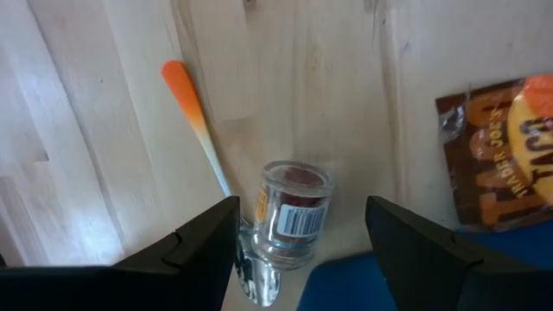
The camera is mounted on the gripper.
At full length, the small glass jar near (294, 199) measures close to 2.5 inches.
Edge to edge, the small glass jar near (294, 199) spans 1.4 inches.
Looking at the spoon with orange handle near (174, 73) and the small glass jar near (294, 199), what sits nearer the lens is the small glass jar.
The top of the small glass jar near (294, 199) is 1.6 inches above the tabletop.
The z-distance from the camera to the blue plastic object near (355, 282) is 6.5 inches.
